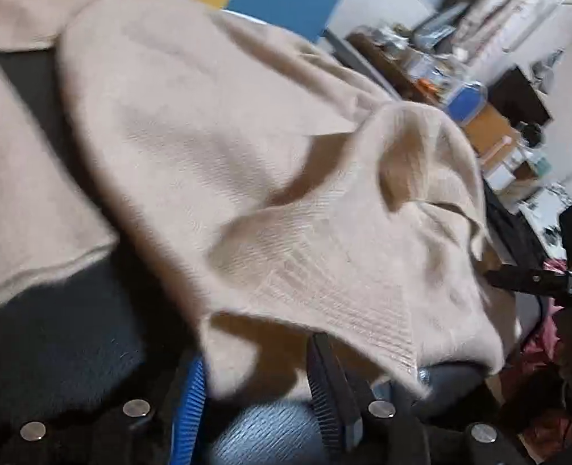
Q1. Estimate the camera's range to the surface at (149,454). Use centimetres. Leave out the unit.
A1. 6.1

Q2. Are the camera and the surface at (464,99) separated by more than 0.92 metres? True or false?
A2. True

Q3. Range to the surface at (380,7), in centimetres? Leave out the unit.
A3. 138.1

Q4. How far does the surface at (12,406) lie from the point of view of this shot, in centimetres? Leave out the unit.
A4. 7.0

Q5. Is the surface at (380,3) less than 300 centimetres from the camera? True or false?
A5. True

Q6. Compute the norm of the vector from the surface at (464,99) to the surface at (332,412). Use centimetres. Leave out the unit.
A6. 232.6

